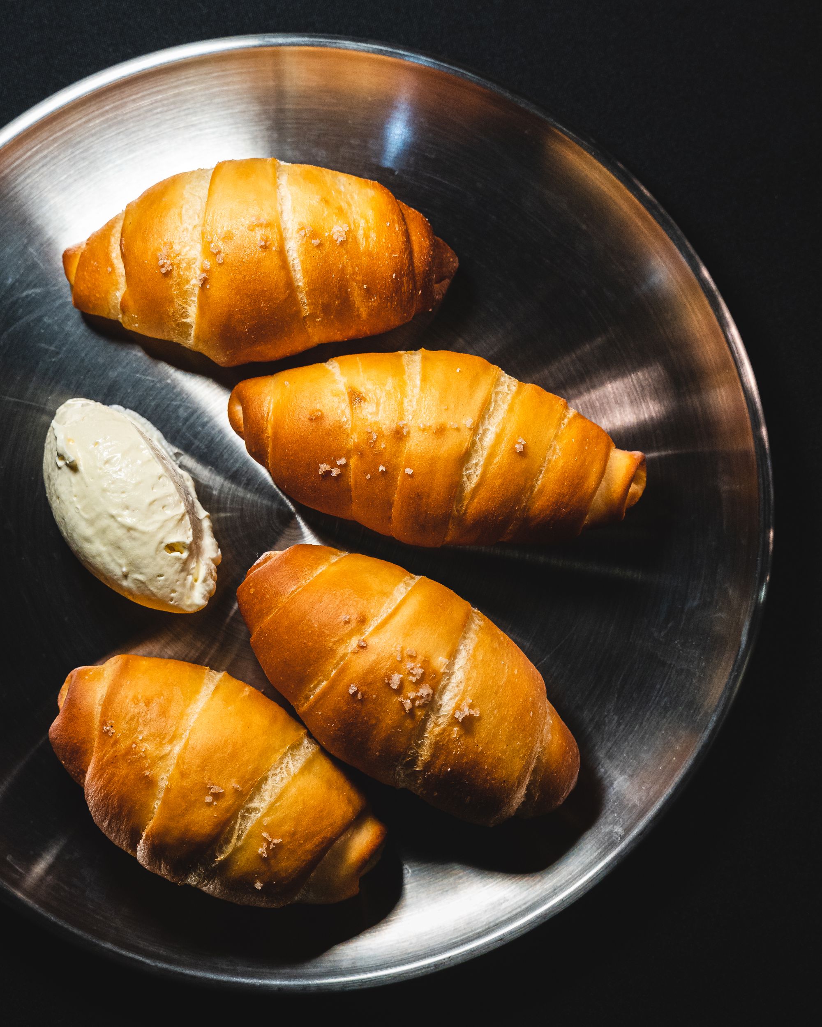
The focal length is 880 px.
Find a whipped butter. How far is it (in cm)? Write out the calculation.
Pixel: (130, 506)
Edges: (62, 406), (197, 609)
Size in pixels = sqrt((197 - 62)^2 + (609 - 406)^2) = 244 px
Actual size ≈ 7.3 cm
Distance = focal length * actual size / size in pixels = 880 * 7.3 / 244 = 26.3 cm
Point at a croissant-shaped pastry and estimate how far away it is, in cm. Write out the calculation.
Pixel: (435, 448)
Edges: (228, 411), (644, 485)
Size in pixels = sqrt((644 - 228)^2 + (485 - 411)^2) = 423 px
Actual size ≈ 12.4 cm
Distance = focal length * actual size / size in pixels = 880 * 12.4 / 423 = 25.8 cm
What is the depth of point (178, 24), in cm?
30.6
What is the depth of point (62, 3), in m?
0.30
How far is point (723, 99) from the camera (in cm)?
31.7
